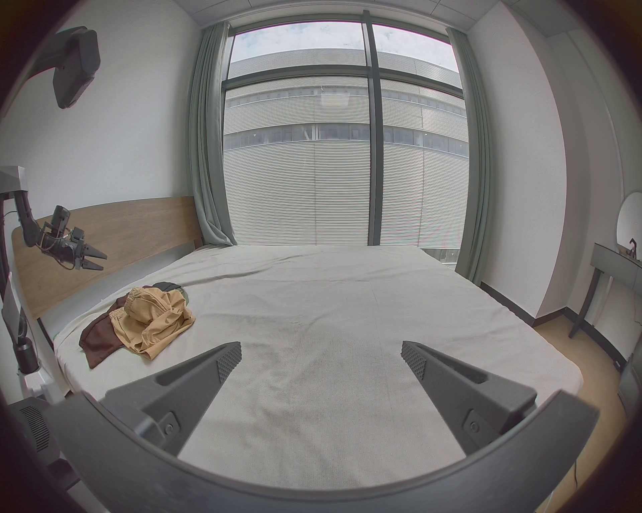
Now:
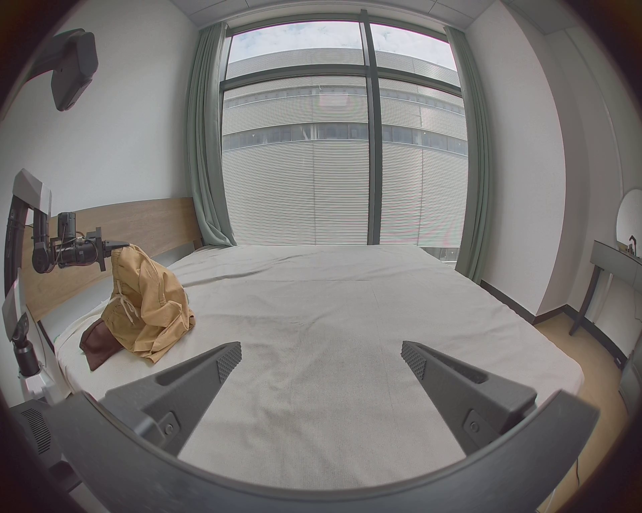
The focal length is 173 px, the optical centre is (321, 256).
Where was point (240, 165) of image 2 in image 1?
[240, 164]
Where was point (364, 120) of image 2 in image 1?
[366, 121]
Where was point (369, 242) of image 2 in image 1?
[370, 243]
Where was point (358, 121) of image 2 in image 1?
[360, 122]
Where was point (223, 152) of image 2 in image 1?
[224, 151]
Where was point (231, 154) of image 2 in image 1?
[233, 153]
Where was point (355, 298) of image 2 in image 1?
[355, 299]
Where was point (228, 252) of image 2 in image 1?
[229, 252]
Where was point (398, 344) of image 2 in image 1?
[397, 345]
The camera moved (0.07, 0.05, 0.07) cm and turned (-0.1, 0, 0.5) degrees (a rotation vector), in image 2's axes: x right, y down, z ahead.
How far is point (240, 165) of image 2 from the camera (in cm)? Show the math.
Match in image 1: (240, 164)
Lens distortion: too large to triangulate
Depth by eye ≈ 134.9 cm
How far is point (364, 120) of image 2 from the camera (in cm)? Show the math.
Match in image 1: (366, 121)
Lens distortion: too large to triangulate
Depth by eye ≈ 127.6 cm
